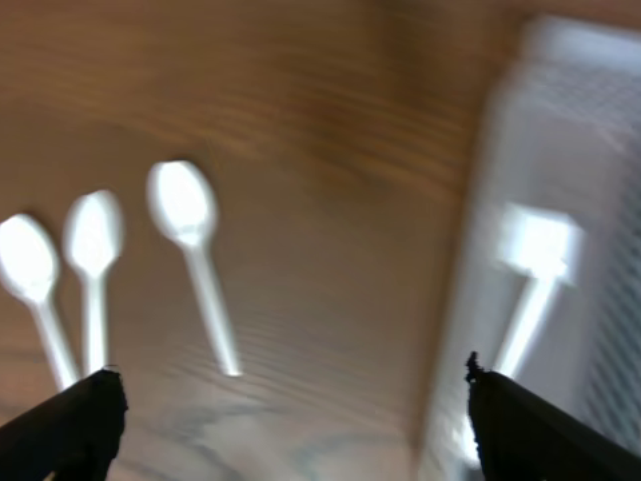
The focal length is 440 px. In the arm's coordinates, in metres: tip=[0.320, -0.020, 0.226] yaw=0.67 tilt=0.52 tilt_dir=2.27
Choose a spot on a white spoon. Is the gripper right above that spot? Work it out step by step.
White spoon: pixel (180, 202)
Where the gripper would land: (296, 306)
Error right in the image ≈ -0.090 m
Error up in the image ≈ 0.079 m
Image right, in the arm's axes = (cos(yaw), sin(yaw)) = (cos(0.67), sin(0.67)) = (0.784, 0.621)
Image up, in the arm's axes = (-sin(yaw), cos(yaw)) = (-0.621, 0.784)
Move = error right × image right + error up × image up = -0.090 × (0.784, 0.621) + 0.079 × (-0.621, 0.784) = (-0.120, 0.006) m
Goal = tip + move = (0.320, -0.020) + (-0.120, 0.006) = (0.200, -0.014) m
Distance to move = √((-0.120)² + 0.006²) = 0.120 m
Lined up (within 0.02 m)? 0.120 ≥ 0.02, so no
